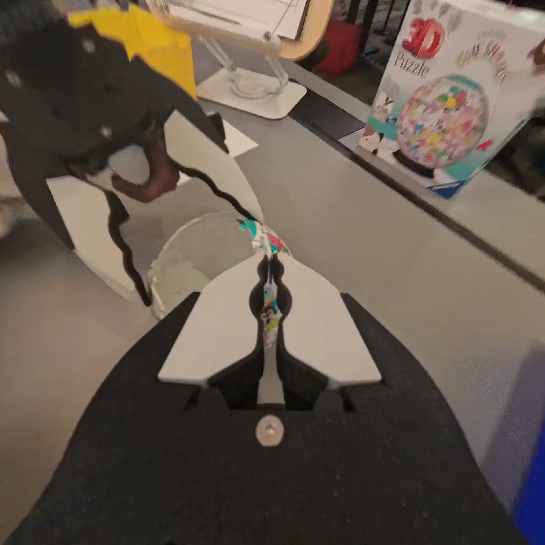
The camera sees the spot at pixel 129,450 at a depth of 0.05 m.
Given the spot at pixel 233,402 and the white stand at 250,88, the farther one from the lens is the white stand at 250,88.
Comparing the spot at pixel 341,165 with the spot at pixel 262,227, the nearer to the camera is the spot at pixel 262,227.
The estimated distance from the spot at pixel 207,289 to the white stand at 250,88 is 0.59 m.
